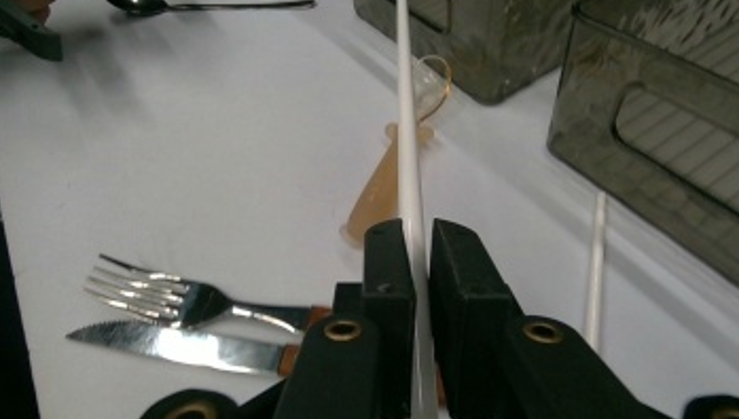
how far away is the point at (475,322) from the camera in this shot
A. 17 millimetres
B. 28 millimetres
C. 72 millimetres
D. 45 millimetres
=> C
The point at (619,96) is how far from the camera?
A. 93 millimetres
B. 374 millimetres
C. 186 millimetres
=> C
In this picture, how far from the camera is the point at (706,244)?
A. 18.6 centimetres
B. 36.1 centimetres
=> A
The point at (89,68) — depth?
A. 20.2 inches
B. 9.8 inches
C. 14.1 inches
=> C
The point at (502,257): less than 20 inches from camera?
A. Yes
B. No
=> A
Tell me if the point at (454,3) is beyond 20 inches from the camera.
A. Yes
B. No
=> B
